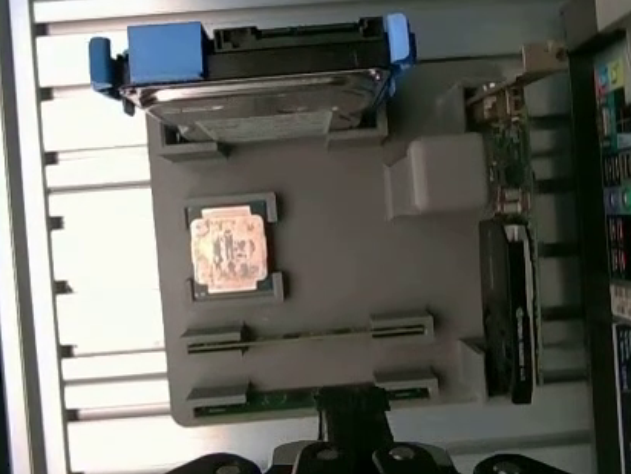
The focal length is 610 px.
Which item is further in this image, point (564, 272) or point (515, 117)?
point (564, 272)

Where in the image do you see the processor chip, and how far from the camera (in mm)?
[232,247], 350 mm

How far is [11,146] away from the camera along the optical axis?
372 millimetres

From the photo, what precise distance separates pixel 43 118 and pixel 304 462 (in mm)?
332

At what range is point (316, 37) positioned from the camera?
215 millimetres

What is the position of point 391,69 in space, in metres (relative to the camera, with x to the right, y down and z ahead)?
(0.028, -0.062, 0.222)

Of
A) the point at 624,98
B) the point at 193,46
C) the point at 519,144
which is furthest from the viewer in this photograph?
the point at 624,98

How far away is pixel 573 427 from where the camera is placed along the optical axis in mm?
375

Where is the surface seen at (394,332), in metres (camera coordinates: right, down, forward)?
(0.045, 0.054, 0.345)

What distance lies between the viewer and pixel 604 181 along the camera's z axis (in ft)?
1.154

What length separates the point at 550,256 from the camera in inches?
14.67

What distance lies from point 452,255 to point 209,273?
0.476 ft

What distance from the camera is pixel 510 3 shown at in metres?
0.370

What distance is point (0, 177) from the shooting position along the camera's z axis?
370 mm

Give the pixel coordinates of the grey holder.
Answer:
[339, 263]

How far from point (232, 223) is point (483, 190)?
166 millimetres

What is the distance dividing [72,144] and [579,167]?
30.8 centimetres

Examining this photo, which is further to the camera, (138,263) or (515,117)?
(138,263)

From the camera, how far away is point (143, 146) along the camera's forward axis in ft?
1.220

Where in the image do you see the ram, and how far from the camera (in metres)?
(287, 396), 0.358 metres
